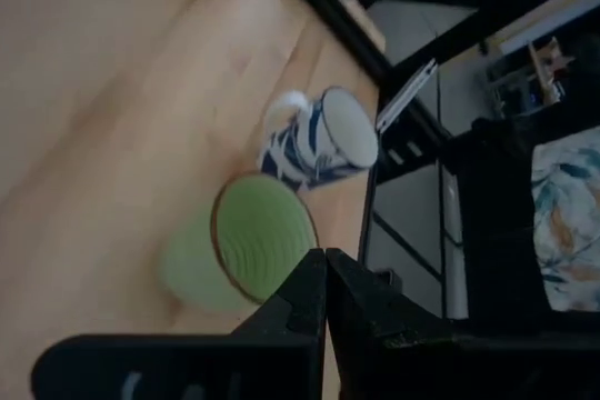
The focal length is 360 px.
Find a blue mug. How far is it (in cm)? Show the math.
Pixel: (317, 151)
Opposite edges: (312, 101), (321, 185)
Span in the image = √((321 − 312)² + (185 − 101)²) = 84 px
Real span ≈ 8.5 cm
Distance from the camera = focal length × real span ÷ span in the image = 360 × 8.5 ÷ 84 = 36.4 cm
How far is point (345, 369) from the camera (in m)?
0.08
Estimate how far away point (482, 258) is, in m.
2.74
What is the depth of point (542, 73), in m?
4.32
